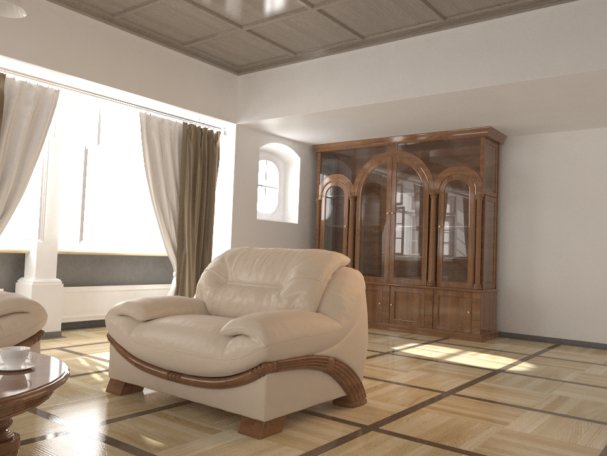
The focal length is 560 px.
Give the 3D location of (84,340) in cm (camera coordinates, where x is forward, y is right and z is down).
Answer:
(507, -198, 102)

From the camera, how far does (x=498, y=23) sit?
4.59 meters

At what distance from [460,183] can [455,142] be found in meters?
0.47

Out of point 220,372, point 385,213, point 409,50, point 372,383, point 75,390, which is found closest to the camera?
point 220,372

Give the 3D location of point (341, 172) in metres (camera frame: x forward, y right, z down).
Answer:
(7.18, 0.48, -0.71)

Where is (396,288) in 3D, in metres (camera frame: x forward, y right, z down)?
(6.56, 1.09, 0.71)

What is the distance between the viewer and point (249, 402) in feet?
8.75

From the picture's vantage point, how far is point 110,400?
124 inches

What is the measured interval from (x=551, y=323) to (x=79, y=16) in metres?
5.57

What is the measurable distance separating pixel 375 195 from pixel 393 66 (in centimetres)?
201

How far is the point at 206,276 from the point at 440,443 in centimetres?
177

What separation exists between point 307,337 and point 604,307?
4.27 metres

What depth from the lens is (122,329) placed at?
10.6 ft

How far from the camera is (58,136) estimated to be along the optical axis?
5.22 metres

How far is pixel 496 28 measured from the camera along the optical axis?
460 cm

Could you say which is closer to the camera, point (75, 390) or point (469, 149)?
point (75, 390)

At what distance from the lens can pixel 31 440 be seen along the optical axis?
2467mm

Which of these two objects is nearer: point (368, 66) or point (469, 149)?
point (368, 66)

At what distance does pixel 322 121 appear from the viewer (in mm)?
6076

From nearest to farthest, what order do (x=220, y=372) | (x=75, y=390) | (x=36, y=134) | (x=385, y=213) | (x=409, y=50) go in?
(x=220, y=372), (x=75, y=390), (x=36, y=134), (x=409, y=50), (x=385, y=213)

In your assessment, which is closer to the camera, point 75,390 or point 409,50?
point 75,390

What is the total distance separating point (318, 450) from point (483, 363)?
8.75 feet

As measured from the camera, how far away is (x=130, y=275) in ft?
20.6
